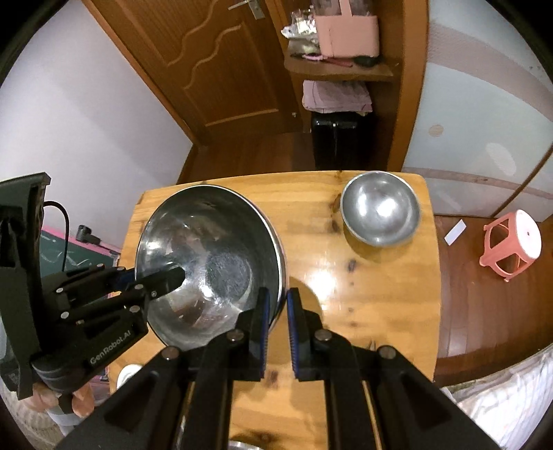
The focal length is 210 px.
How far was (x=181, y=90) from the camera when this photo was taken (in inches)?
39.37

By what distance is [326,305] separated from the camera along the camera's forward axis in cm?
27.8

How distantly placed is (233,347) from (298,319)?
0.032m

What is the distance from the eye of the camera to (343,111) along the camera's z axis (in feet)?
2.409

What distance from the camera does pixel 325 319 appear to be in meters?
0.272

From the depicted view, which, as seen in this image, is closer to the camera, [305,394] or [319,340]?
[319,340]

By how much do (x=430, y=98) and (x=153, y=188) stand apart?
1418 mm

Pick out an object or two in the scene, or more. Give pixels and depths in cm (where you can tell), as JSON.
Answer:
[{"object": "smaller steel bowl", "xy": [379, 208], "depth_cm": 27.0}, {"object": "black case", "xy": [342, 138], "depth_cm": 81.4}, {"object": "wooden door", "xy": [215, 69], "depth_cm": 87.5}, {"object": "pink plastic stool", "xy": [512, 242]}]

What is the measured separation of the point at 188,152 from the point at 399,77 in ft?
4.917

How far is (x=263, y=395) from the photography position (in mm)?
250

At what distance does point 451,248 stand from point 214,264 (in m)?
1.150

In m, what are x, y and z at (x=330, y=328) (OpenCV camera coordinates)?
(0.073, 0.124, 0.265)

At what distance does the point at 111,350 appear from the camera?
6.9cm

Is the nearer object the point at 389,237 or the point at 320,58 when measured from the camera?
the point at 389,237

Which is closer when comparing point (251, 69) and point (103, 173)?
point (103, 173)

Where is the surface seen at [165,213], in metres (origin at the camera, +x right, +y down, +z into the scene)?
(-0.088, -0.020, 0.149)

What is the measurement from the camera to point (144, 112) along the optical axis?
94.8 cm

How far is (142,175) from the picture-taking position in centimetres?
103.5
